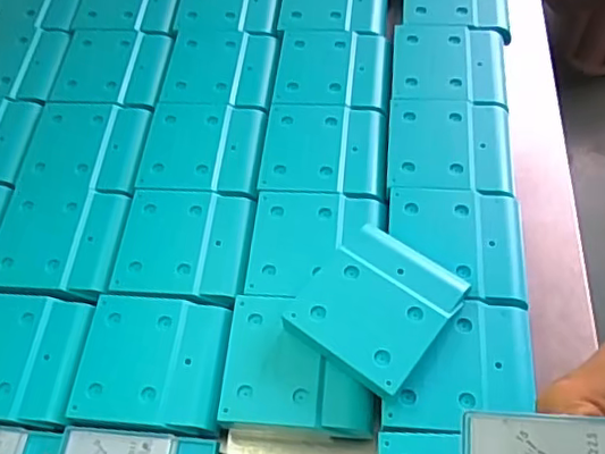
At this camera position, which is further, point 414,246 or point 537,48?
point 537,48

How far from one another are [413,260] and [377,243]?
0.105 ft

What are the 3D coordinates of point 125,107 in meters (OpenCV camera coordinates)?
(-0.175, -0.118, 0.632)

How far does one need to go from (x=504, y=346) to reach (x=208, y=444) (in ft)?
0.765

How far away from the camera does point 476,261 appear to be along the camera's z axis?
518 millimetres

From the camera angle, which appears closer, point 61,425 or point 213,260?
point 61,425

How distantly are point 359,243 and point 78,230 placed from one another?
248 millimetres

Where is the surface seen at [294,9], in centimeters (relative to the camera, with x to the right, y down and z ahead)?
(-0.8, -23.1, 68.0)

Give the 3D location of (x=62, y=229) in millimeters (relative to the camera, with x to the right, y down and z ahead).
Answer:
(-210, 2, 563)

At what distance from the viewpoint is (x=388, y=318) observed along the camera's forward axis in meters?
0.472

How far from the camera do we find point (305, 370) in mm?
483

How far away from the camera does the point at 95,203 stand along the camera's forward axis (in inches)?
22.80

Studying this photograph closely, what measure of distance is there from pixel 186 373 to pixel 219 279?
0.081 meters

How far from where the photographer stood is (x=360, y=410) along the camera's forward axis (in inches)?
18.46

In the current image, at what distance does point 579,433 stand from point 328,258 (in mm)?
277

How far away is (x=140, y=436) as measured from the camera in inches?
18.56

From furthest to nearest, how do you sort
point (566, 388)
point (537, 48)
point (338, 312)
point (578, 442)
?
1. point (537, 48)
2. point (338, 312)
3. point (566, 388)
4. point (578, 442)

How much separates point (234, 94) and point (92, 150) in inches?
5.75

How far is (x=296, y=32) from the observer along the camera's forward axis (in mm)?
663

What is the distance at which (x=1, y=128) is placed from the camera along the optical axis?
2.052 feet

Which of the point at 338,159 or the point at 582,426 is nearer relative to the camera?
the point at 582,426

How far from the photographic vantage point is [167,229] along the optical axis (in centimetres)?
55.5

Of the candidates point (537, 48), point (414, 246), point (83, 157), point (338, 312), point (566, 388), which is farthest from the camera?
point (537, 48)
